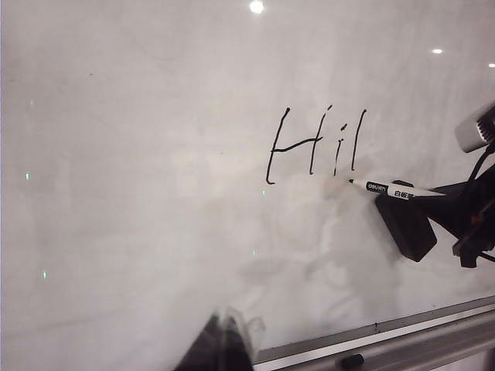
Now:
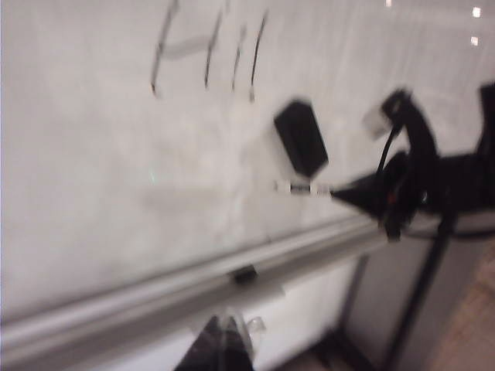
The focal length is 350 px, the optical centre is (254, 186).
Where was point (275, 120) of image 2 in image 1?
[376, 200]
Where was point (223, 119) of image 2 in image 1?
[325, 202]
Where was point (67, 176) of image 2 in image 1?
[196, 254]
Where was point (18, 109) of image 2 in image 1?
[167, 202]
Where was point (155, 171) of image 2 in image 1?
[265, 250]
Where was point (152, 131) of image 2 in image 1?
[264, 215]
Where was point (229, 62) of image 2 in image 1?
[330, 153]
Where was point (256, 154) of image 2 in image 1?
[358, 233]
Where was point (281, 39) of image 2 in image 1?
[379, 129]
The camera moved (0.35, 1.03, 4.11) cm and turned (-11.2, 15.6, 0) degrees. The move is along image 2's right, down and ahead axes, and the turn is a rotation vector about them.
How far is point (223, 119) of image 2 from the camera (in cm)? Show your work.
In image 1: (325, 202)
Lens distortion: small
Without the rotation = (325, 202) rotated by (11.2, -15.6, 0) degrees = (229, 133)
Parallax in y = 133 - 119 = 14 px
Pixels from centre = 133 - 186 = -53 px
Depth = (focal length * move down - pixels from centre * move ahead) / parallax = (350 * 1.03 - (-53) * 4.11) / 14 = (360.5 - (-217.83)) / 14 = 578.33 / 14 = 41.3 cm
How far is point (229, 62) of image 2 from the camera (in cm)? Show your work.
In image 1: (330, 153)
Lens distortion: small
Without the rotation = (330, 153) rotated by (11.2, -15.6, 0) degrees = (234, 83)
Parallax in y = 83 - 62 = 21 px
Pixels from centre = 83 - 186 = -103 px
Depth = (focal length * move down - pixels from centre * move ahead) / parallax = (350 * 1.03 - (-103) * 4.11) / 21 = (360.5 - (-423.33)) / 21 = 783.83 / 21 = 37.3 cm
